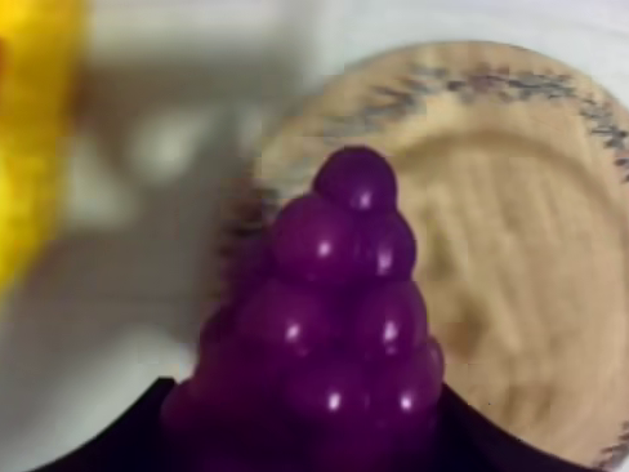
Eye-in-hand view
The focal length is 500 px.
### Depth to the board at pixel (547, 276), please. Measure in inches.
10.5

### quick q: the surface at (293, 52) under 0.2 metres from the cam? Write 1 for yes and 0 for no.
0

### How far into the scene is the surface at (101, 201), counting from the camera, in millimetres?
281

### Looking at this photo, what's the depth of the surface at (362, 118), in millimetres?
269

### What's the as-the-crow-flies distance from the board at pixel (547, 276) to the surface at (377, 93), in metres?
0.143

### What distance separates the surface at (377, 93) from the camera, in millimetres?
267

